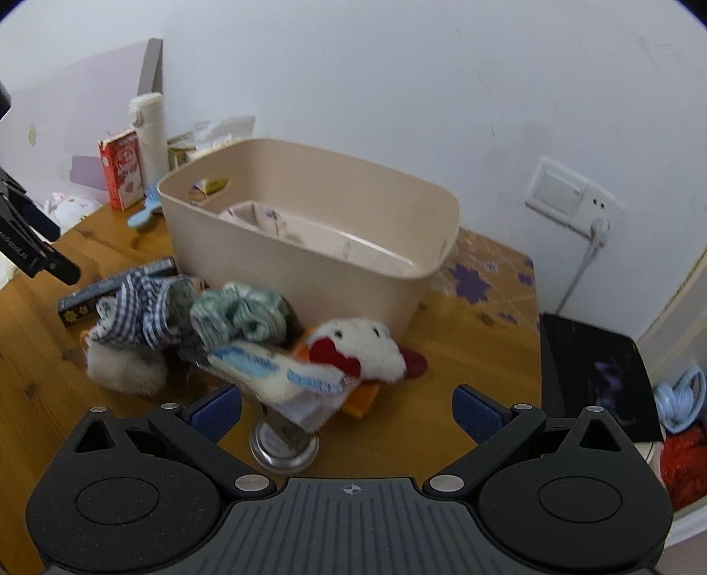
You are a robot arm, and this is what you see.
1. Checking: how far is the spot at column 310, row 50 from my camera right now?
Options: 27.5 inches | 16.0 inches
16.0 inches
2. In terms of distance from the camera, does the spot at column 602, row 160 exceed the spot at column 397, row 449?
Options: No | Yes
Yes
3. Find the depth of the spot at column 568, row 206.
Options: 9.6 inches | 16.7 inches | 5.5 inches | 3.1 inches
16.7 inches
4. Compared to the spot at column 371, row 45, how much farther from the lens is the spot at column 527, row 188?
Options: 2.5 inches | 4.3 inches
2.5 inches
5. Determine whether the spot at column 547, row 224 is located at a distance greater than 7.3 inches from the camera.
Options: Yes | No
Yes
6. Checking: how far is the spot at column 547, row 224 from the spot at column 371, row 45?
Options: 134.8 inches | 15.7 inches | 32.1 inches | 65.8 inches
15.7 inches
